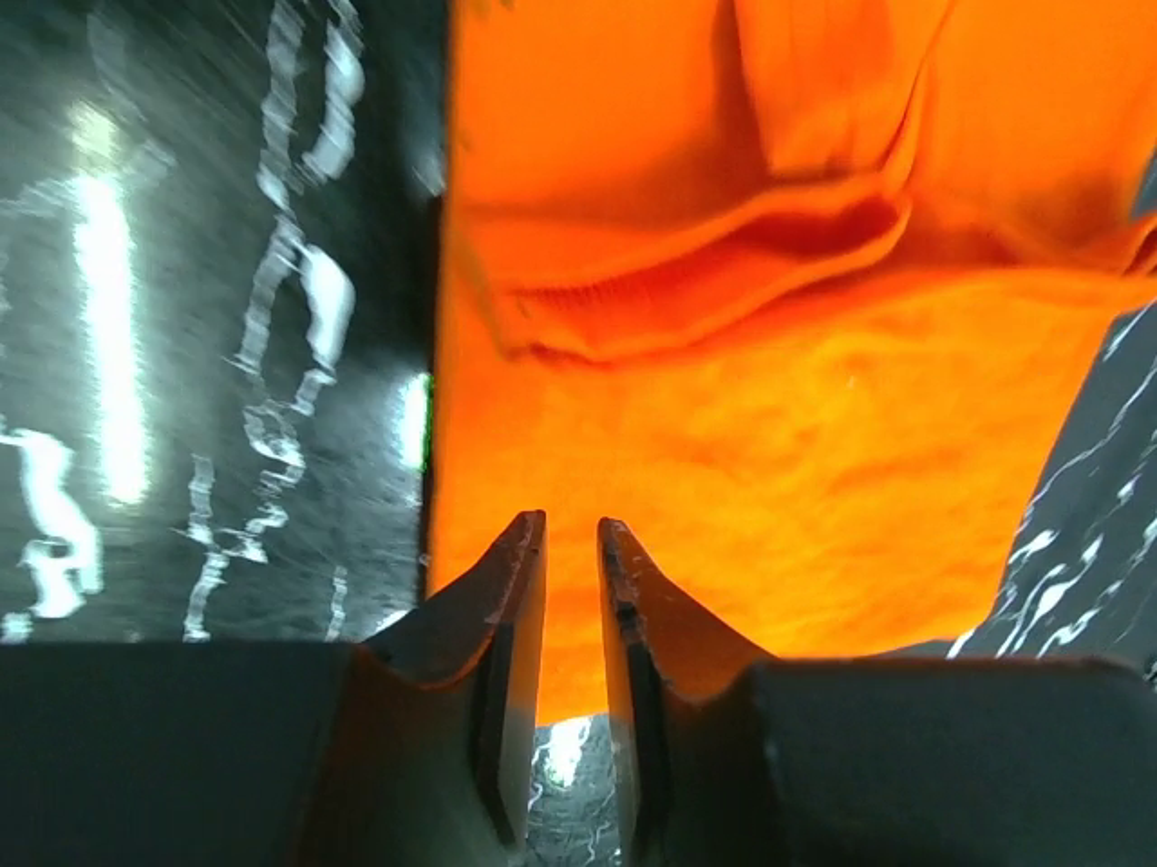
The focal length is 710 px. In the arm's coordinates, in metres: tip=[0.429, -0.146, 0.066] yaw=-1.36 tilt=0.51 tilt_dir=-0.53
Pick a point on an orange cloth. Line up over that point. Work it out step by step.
Orange cloth: at (792, 262)
Spot straight below the gripper: (521, 447)
Gap right in the picture ≈ 0.068 m
Gap up in the picture ≈ 0.045 m
Picture right, in the arm's axes = (cos(yaw), sin(yaw)) = (cos(-1.36), sin(-1.36)) = (0.209, -0.978)
Picture up, in the arm's axes = (-sin(yaw), cos(yaw)) = (0.978, 0.209)
Move = gap right * picture right + gap up * picture up = 0.068 * (0.209, -0.978) + 0.045 * (0.978, 0.209) = (0.058, -0.057) m
New position = tip + move = (0.429, -0.146) + (0.058, -0.057) = (0.487, -0.203) m
Distance to move = sqrt(0.058^2 + (-0.057)^2) = 0.081 m
Lined up already (within 0.02 m)? 0.081 >= 0.02, so no
